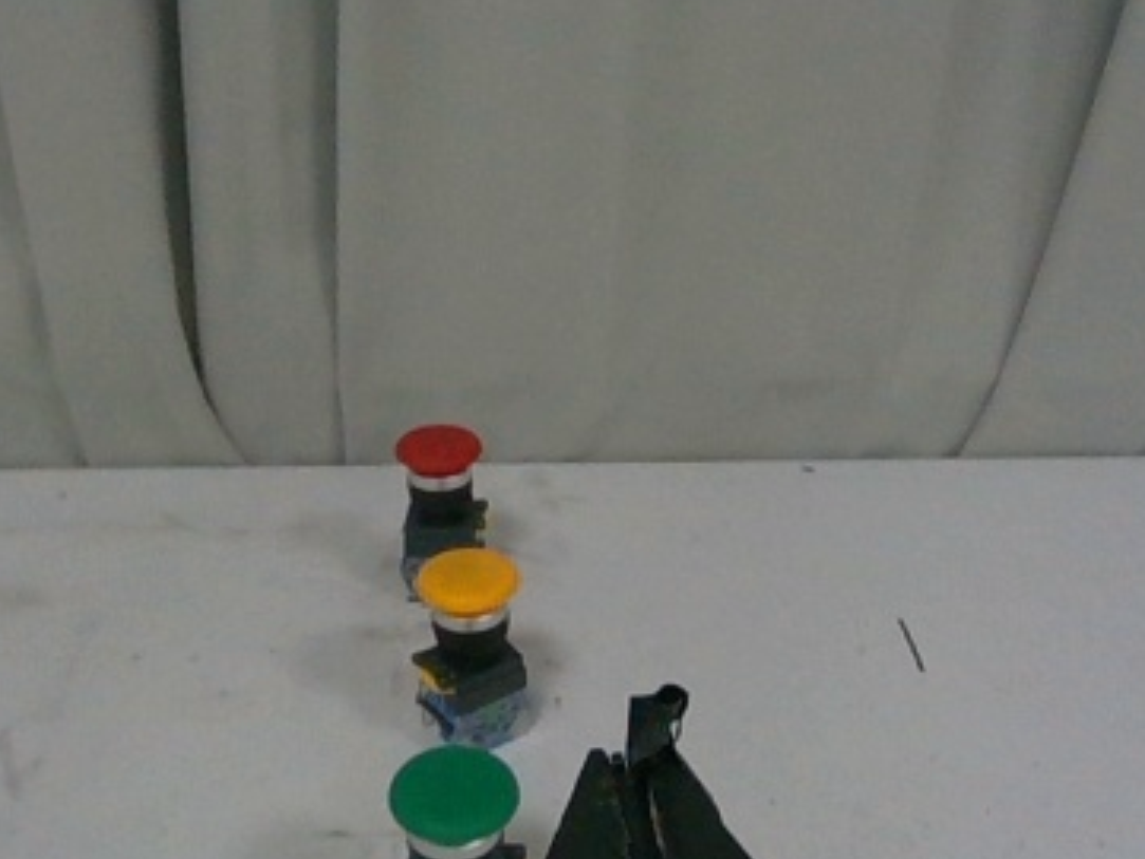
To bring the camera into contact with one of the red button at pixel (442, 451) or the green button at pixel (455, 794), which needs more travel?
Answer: the red button
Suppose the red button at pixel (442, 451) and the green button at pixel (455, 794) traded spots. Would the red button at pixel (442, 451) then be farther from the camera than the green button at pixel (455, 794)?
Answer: no
